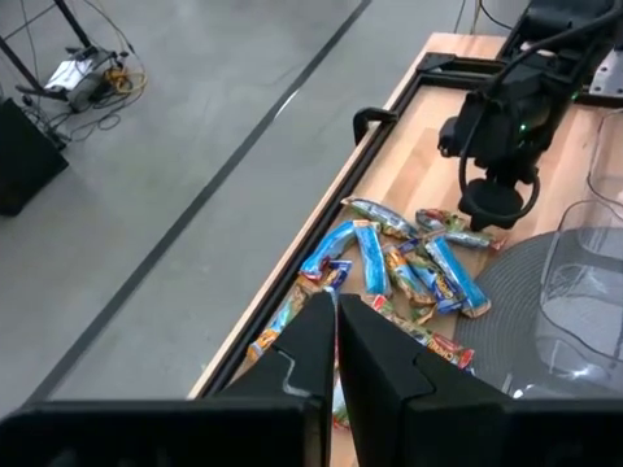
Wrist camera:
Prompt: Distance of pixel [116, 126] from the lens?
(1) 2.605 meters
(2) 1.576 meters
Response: 1

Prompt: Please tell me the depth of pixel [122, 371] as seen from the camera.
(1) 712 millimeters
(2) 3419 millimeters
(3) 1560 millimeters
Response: 3

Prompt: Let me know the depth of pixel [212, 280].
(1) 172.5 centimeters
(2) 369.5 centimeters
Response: 1

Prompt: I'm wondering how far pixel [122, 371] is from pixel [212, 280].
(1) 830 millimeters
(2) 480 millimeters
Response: 2

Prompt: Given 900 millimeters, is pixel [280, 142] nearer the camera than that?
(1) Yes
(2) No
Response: 2

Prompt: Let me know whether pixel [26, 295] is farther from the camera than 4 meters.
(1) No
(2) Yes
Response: 1

